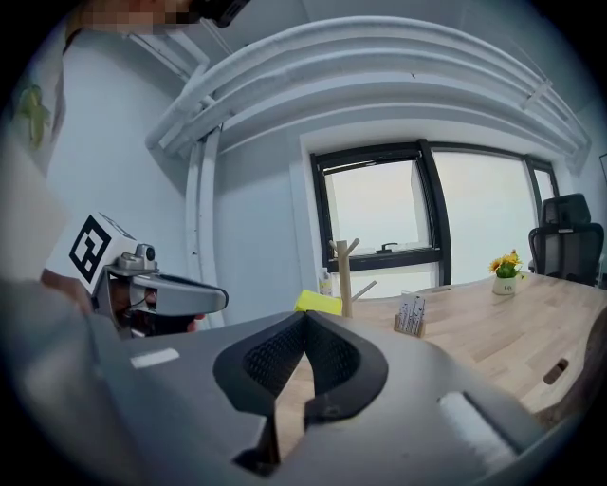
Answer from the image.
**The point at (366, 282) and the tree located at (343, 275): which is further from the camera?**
point at (366, 282)

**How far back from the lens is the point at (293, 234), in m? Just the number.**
0.848

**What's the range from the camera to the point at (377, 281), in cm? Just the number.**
98.5

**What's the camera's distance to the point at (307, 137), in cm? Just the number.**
84.9

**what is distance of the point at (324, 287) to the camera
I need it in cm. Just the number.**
73.3

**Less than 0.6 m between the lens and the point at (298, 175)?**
Nope.

